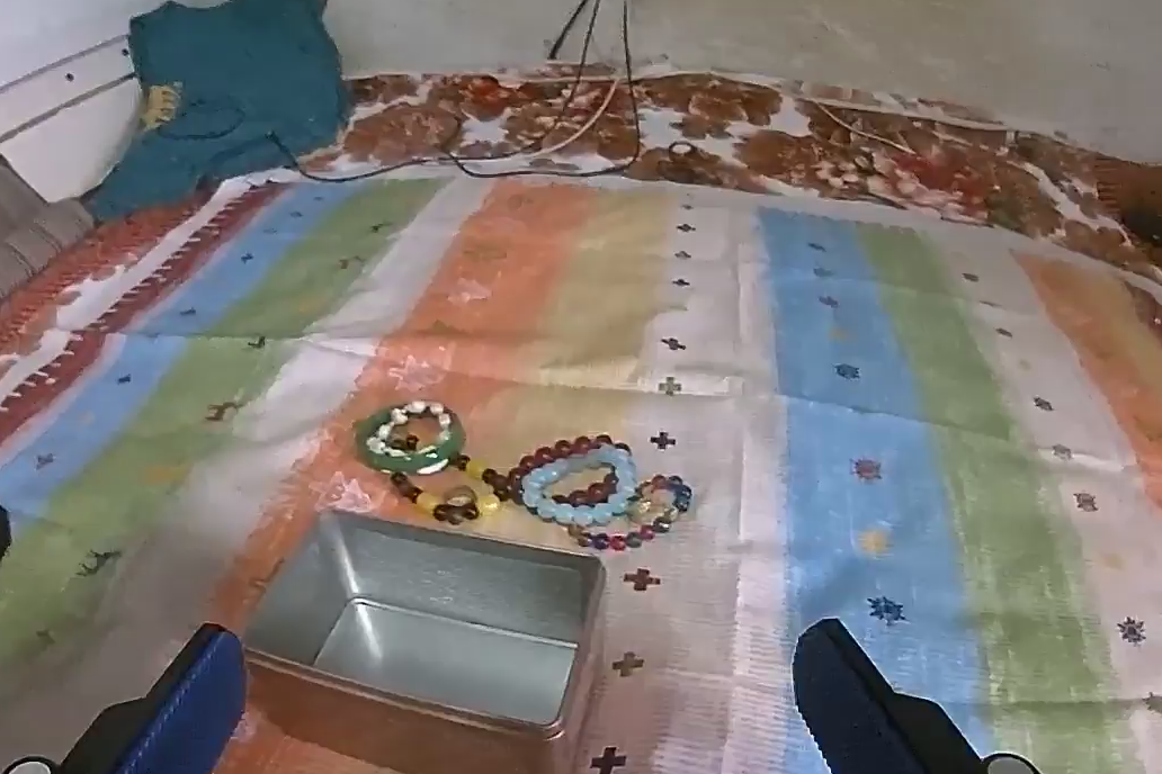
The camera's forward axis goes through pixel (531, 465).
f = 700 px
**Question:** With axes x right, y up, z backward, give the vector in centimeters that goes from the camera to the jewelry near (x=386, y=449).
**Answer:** (-9.5, -0.2, -45.0)

